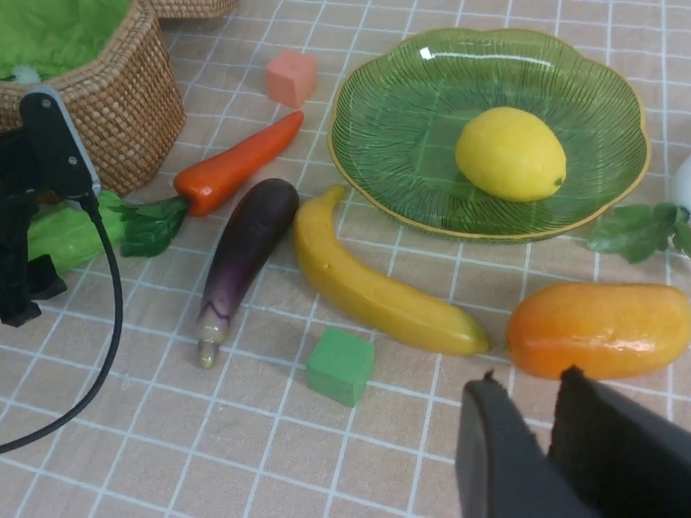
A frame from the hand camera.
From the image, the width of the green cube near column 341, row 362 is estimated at 4.1 centimeters.
